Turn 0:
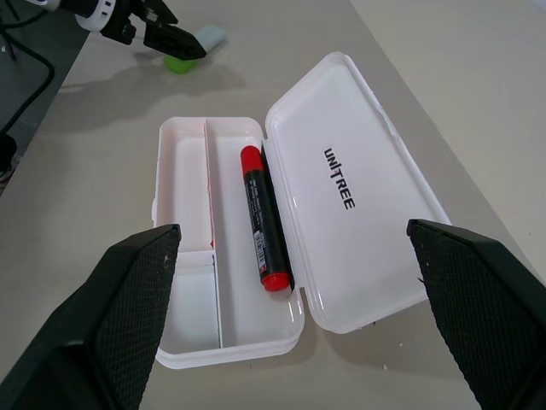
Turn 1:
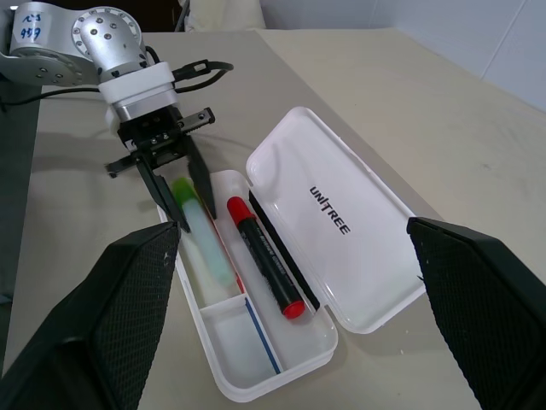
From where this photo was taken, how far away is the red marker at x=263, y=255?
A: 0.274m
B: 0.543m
A
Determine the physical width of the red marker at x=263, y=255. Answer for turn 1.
0.017m.
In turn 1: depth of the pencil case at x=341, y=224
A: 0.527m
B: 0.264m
B
